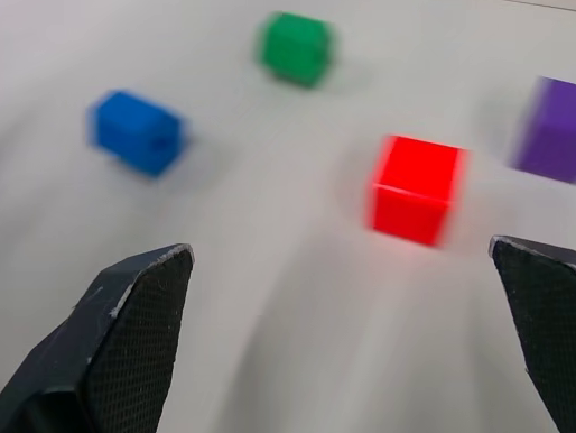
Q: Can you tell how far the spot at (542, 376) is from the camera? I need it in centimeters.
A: 8.1cm from the camera.
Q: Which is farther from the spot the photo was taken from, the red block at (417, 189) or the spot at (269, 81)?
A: Farther: the spot at (269, 81)
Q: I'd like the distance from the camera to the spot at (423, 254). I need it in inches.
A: Looks like 6.7in.
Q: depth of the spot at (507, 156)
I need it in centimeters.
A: It's roughly 19.5cm from the lens.
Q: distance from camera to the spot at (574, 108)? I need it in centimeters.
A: 17.0cm from the camera.
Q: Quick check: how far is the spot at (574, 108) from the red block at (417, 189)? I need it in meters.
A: About 0.078m apart.
